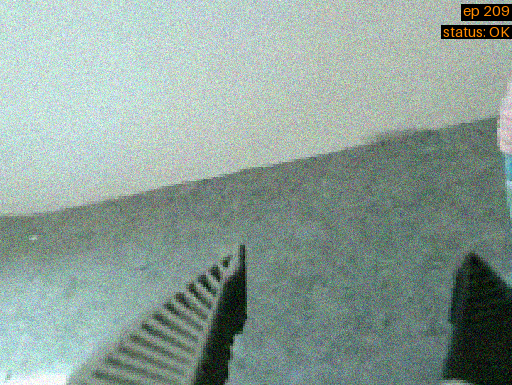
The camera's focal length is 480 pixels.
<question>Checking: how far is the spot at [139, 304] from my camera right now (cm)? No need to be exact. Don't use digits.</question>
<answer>forty-one centimetres</answer>
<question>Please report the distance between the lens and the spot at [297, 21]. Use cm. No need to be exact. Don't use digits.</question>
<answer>forty-three centimetres</answer>
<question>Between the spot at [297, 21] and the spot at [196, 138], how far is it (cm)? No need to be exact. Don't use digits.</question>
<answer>seventeen centimetres</answer>
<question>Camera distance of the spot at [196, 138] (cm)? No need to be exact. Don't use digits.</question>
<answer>fifty-three centimetres</answer>
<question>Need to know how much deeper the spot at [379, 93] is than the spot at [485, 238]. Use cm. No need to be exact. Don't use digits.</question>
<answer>twelve centimetres</answer>
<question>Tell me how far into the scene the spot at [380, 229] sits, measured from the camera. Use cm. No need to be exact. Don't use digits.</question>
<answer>forty centimetres</answer>
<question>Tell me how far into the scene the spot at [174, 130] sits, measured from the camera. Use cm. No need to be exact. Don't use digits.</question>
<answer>fifty-two centimetres</answer>
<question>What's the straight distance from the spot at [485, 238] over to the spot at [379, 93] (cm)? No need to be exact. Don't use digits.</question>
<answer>nineteen centimetres</answer>
